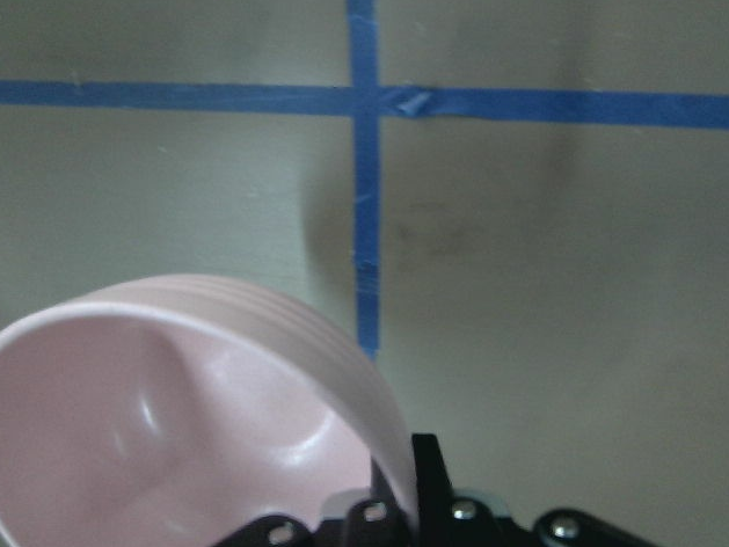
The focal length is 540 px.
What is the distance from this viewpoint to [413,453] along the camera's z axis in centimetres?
13.9

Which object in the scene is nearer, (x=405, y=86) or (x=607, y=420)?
(x=405, y=86)

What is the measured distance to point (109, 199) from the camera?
0.748 feet

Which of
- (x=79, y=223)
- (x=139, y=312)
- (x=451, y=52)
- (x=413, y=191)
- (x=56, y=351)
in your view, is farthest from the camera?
(x=79, y=223)

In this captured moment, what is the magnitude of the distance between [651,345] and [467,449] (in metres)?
0.087

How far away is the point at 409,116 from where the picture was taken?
7.17 inches

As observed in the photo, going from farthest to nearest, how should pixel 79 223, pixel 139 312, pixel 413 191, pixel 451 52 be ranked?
pixel 79 223 → pixel 413 191 → pixel 451 52 → pixel 139 312

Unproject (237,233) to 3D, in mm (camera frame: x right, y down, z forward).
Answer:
(-52, -16, 219)

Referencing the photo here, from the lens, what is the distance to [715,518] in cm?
21.5

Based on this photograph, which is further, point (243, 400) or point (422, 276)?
point (422, 276)

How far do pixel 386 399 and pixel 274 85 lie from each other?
120 mm

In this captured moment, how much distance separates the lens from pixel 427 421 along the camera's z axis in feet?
0.767

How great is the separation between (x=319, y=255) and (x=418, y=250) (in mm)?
40

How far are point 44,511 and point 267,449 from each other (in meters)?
0.065

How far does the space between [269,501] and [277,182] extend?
0.114 metres

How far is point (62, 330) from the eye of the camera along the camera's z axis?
14.3 centimetres

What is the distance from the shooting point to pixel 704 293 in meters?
0.180

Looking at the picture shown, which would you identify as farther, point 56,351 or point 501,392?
point 501,392

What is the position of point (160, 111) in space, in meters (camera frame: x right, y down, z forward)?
(-0.078, -0.062, 0.205)

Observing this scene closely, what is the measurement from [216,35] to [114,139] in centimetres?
6.3

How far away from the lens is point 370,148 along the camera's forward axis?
0.190m

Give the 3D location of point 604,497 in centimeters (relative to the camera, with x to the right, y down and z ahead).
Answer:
(10.1, 9.4, 22.5)

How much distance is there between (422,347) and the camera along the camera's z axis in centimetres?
21.9
